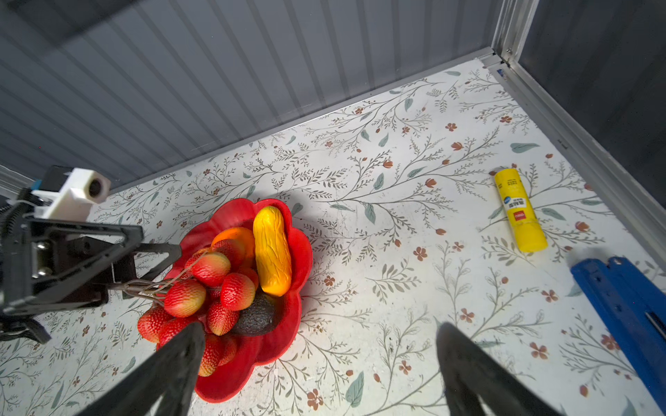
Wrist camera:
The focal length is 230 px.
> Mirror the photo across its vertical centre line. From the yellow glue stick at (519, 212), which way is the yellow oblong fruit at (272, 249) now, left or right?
right
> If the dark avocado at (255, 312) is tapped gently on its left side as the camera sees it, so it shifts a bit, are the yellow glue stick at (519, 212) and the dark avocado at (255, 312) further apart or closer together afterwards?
closer together
